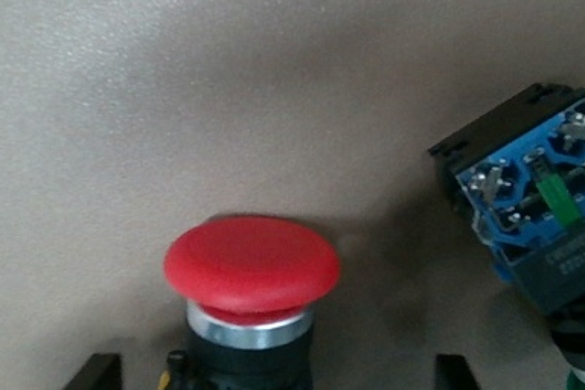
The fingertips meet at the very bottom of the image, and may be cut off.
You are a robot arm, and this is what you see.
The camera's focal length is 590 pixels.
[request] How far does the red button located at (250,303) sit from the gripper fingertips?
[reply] 50 millimeters
